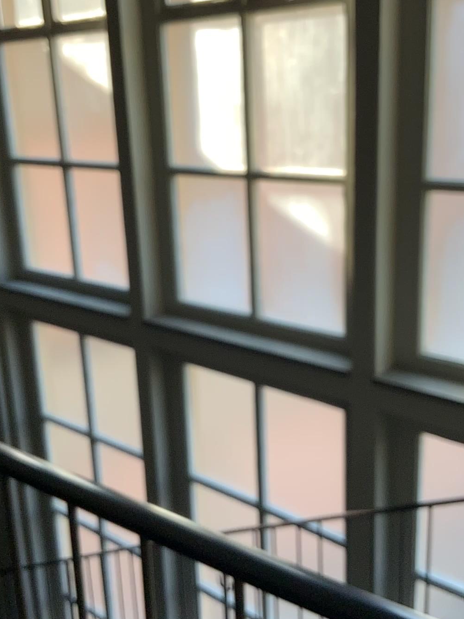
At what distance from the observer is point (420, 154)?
11.4ft

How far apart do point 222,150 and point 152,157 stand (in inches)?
17.3

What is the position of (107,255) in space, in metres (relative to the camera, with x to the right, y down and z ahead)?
(-0.81, -0.35, 4.91)

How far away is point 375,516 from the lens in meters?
3.85

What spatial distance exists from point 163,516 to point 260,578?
0.16 meters

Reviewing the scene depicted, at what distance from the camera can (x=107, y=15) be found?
4311mm

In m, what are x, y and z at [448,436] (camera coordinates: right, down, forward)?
(0.99, 0.58, 3.50)

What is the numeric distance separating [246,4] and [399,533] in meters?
2.80

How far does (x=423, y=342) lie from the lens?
3773 millimetres

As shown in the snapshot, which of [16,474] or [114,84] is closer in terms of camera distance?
[16,474]

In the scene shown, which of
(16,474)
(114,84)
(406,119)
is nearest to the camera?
(16,474)

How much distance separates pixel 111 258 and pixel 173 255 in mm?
457

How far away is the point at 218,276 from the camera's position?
15.0 ft

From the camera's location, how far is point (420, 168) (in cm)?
348

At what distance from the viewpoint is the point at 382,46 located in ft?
10.9

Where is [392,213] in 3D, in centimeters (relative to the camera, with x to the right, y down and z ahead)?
(75, -45, 353)

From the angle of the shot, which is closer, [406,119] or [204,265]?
[406,119]

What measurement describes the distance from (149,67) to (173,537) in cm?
388

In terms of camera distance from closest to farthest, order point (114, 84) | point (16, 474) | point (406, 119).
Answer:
point (16, 474)
point (406, 119)
point (114, 84)

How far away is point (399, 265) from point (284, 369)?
0.88m

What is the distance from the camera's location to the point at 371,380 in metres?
3.71

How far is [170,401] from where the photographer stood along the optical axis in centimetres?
493
